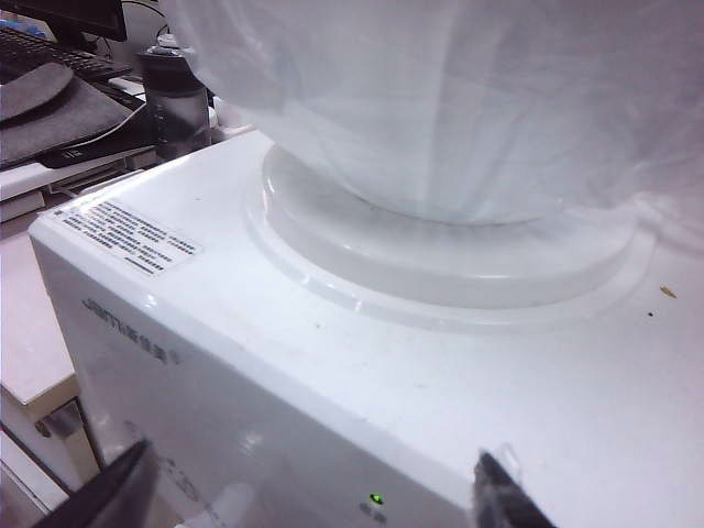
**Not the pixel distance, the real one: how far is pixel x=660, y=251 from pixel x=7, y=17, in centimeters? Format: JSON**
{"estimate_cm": 135.4}

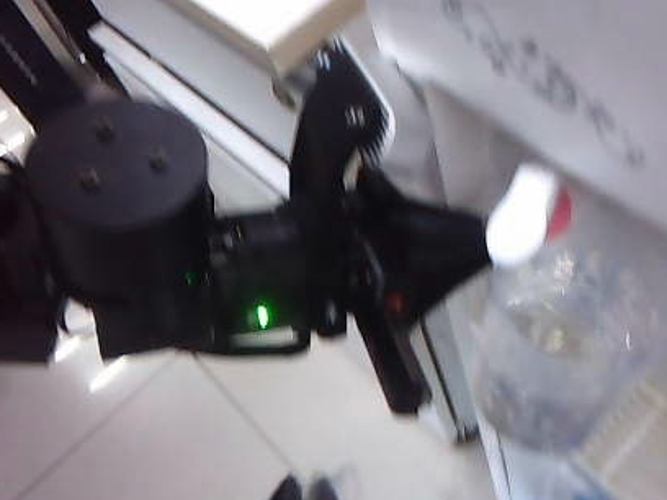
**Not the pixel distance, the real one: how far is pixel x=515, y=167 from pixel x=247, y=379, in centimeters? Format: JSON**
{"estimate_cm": 104.5}

